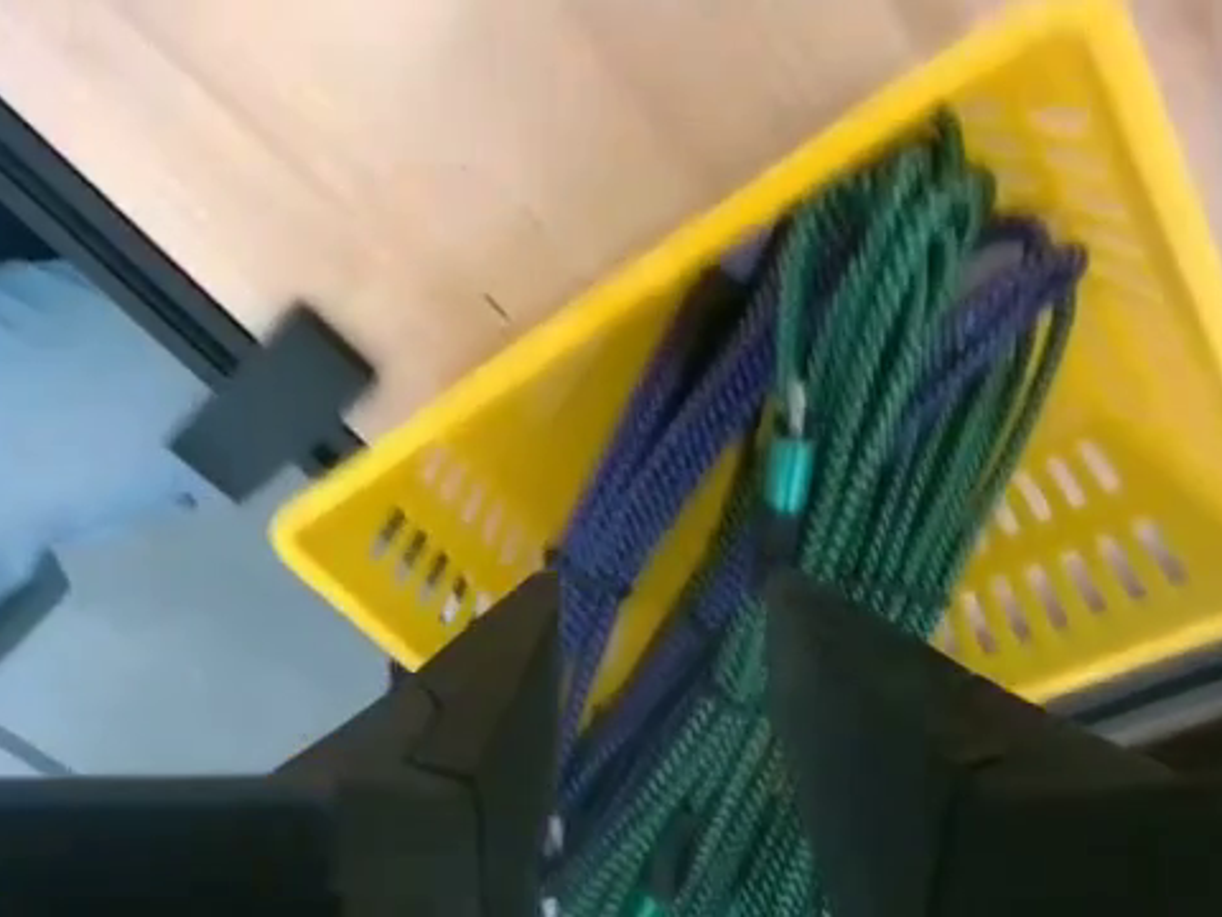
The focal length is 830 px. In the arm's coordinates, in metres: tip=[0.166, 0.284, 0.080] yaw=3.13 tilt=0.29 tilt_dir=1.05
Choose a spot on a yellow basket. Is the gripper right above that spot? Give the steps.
Yellow basket: pixel (1202, 497)
Going straight down, the gripper lands at: (689, 414)
Offset right in the picture ≈ 0.095 m
Offset up in the picture ≈ -0.015 m
Picture right, in the arm's axes = (cos(yaw), sin(yaw)) = (cos(3.13), sin(3.13)) = (-1.000, 0.012)
Picture up, in the arm's axes = (-sin(yaw), cos(yaw)) = (-0.012, -1.000)
Move = offset right * picture right + offset up * picture up = 0.095 * (-1.000, 0.012) + (-0.015) * (-0.012, -1.000) = (-0.095, 0.016) m
Goal = tip + move = (0.166, 0.284) + (-0.095, 0.016) = (0.071, 0.300) m
Distance to move = sqrt((-0.095)^2 + 0.016^2) = 0.096 m
Lined up (within 0.02 m)? 0.096 >= 0.02, so no
